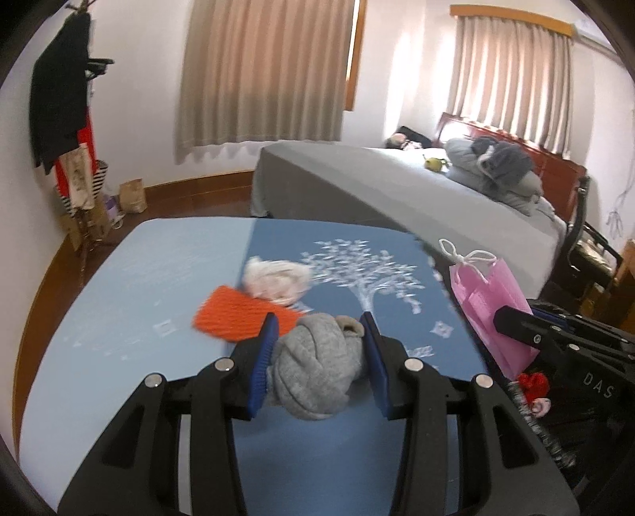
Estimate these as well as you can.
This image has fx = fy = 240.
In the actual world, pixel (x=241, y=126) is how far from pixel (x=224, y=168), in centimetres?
41.8 centimetres

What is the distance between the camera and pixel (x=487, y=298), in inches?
5.3 inches

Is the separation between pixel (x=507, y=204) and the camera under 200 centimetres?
Yes

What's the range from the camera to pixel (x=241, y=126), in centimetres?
169.5 centimetres

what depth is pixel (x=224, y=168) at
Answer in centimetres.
192.5 centimetres

